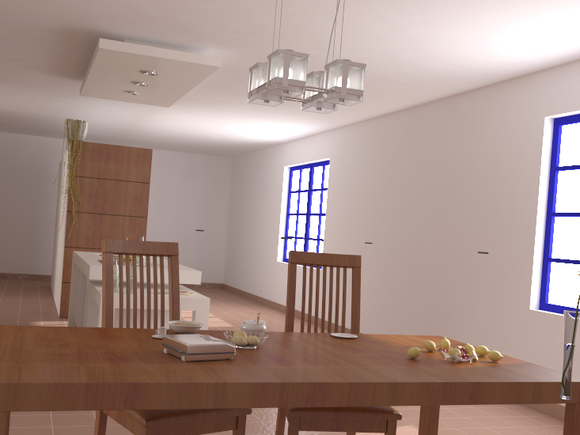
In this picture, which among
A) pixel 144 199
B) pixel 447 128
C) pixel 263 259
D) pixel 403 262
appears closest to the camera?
pixel 447 128

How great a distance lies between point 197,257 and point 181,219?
0.77 metres

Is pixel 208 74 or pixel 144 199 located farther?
pixel 144 199

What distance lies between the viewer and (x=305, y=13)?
436 centimetres

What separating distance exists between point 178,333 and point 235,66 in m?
3.77

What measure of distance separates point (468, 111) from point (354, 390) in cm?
469

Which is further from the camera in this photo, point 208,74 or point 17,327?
point 208,74

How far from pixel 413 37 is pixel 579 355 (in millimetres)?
2403

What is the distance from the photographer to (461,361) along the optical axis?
2.40 meters

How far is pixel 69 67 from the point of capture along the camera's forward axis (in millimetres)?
6446

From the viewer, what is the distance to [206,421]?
97.7 inches

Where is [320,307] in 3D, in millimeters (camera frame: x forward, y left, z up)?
(8857, -391, -1138)

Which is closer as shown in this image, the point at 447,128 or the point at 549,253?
the point at 549,253

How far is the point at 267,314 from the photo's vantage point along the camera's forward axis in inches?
382

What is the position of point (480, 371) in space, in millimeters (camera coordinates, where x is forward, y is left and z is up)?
(2243, -613, -495)

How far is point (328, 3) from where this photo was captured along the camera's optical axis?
13.6 ft

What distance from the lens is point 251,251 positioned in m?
11.8

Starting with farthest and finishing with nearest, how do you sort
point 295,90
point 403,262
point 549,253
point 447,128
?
point 403,262 > point 447,128 > point 549,253 > point 295,90

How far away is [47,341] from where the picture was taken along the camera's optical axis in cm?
219

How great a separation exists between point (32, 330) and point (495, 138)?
4.38m

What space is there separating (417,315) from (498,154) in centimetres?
180

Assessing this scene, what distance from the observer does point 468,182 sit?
6082mm

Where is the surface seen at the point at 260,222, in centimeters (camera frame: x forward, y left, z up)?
(1145, 48, -9)
